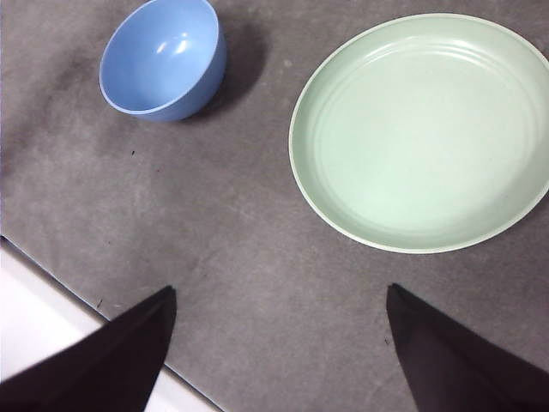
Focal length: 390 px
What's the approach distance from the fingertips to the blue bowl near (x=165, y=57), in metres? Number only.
0.355

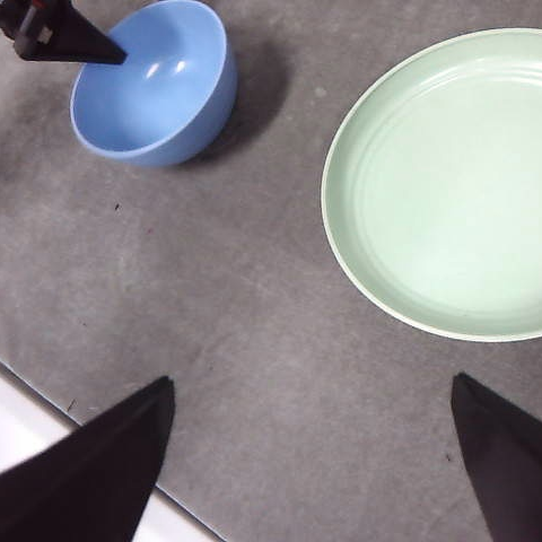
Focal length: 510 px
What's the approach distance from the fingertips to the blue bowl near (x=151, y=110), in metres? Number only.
0.338

